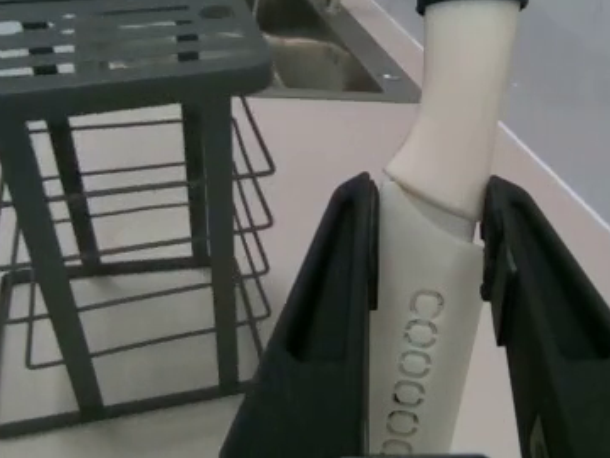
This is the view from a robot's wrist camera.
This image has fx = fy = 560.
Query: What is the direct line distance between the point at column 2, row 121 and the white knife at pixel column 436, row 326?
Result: 17.0cm
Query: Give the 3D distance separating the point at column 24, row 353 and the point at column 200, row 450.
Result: 11.0cm
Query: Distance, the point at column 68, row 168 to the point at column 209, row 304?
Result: 11.4cm
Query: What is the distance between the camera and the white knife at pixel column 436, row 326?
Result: 12.0cm
